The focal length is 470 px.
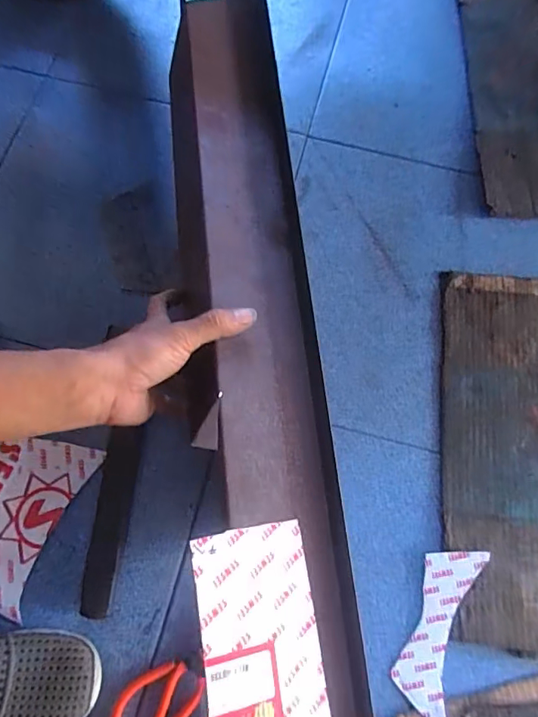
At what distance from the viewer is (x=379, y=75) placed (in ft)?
2.363

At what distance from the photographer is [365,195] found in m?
0.649

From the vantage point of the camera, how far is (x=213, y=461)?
0.526m

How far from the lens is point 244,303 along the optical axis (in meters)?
0.388

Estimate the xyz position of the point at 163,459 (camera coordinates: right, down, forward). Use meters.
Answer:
(-0.120, 0.116, 0.525)

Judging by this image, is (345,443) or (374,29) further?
(374,29)

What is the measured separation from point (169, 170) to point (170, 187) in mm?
27

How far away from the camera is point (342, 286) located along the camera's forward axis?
60.5cm

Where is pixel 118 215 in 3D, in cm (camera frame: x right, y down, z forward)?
(-21.0, -19.7, 65.9)

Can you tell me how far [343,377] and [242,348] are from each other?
226 mm

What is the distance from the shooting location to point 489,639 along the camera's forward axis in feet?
1.544

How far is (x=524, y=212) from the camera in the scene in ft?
2.081

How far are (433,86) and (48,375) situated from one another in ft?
2.306

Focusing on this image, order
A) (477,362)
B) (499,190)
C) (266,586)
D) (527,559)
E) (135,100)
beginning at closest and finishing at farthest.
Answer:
(266,586) → (527,559) → (477,362) → (499,190) → (135,100)

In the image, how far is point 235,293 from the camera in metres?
0.389

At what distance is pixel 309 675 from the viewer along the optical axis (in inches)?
12.14

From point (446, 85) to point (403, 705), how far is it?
0.806 metres

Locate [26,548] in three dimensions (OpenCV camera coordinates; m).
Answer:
(-0.260, 0.205, 0.492)

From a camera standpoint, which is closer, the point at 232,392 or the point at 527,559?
the point at 232,392

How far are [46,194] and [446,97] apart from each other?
604 mm

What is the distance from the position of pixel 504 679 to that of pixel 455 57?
81.0 cm

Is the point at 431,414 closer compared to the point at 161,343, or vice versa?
the point at 161,343

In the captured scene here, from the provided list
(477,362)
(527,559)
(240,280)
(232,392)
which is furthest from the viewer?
(477,362)
